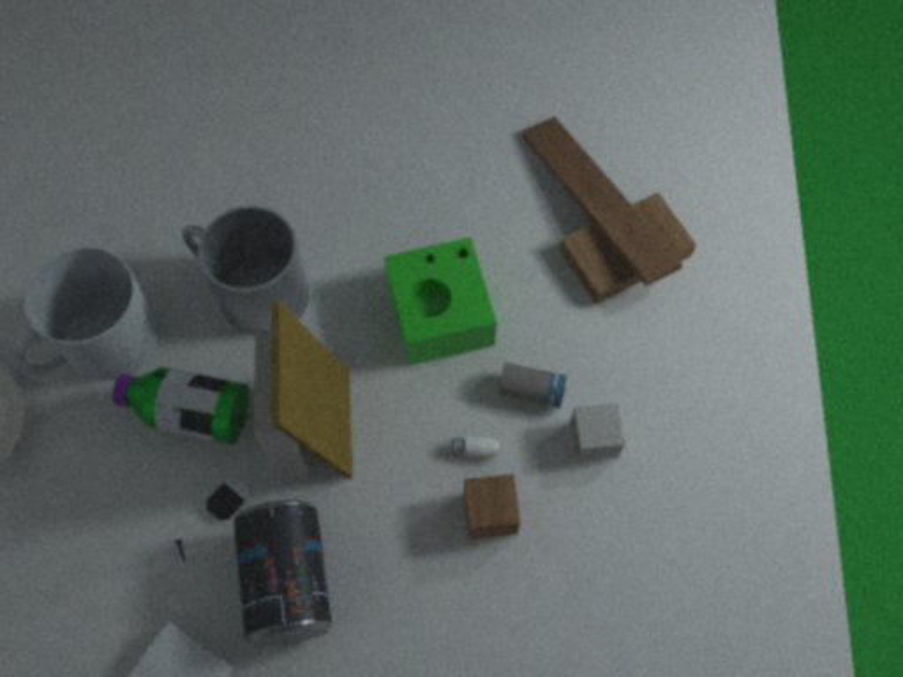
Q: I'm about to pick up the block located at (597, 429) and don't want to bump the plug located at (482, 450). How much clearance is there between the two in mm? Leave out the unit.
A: 71
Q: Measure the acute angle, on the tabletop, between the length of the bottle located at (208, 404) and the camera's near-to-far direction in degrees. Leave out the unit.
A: 78
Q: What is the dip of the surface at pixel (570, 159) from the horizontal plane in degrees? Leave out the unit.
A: 10
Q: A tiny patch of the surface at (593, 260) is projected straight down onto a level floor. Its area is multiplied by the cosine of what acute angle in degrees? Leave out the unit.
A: 0
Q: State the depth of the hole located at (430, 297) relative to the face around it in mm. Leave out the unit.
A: 20
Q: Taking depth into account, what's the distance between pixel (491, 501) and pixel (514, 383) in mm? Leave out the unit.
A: 121
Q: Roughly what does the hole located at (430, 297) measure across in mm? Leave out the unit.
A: 41
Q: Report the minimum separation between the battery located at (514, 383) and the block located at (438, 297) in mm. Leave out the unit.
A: 27
